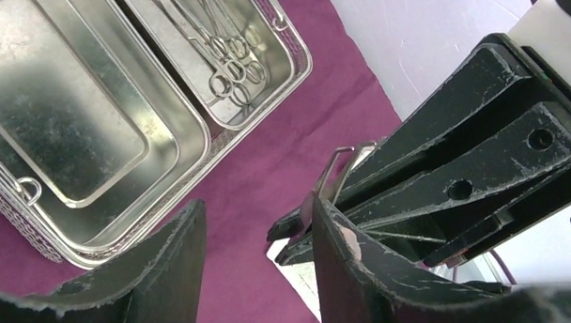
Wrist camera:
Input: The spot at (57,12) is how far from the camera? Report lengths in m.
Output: 0.34 meters.
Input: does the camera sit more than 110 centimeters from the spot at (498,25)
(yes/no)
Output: No.
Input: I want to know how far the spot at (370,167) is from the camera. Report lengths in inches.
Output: I'd estimate 7 inches.
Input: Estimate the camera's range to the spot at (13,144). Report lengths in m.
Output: That's 0.29 meters.
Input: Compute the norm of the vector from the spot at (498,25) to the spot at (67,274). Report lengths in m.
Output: About 0.65 meters apart.
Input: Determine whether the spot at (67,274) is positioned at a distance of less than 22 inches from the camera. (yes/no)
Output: Yes.
